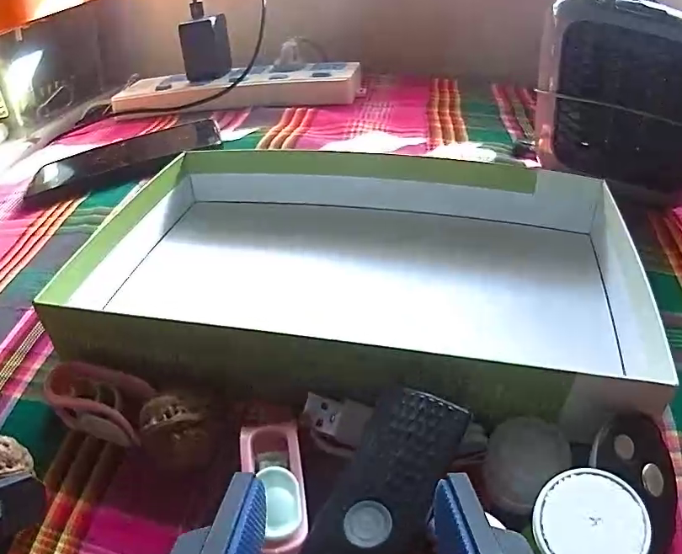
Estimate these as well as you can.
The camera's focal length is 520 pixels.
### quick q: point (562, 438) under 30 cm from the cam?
Yes

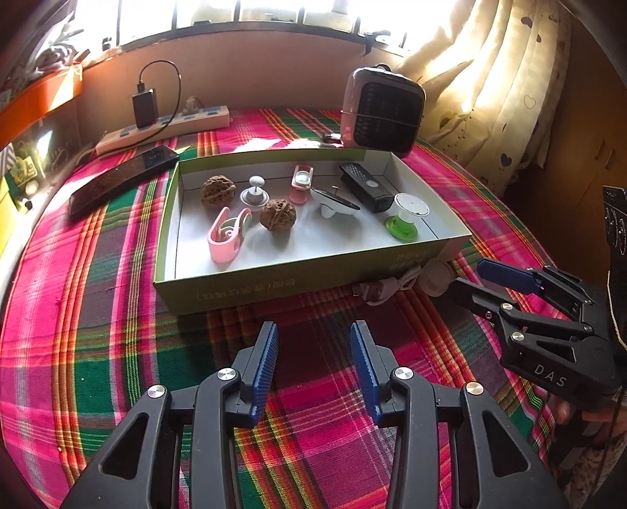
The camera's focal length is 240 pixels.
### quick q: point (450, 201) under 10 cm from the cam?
No

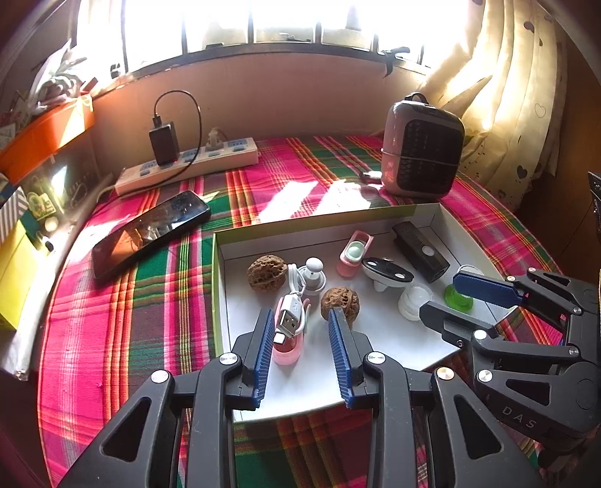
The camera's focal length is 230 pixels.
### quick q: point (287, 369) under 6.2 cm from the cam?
No

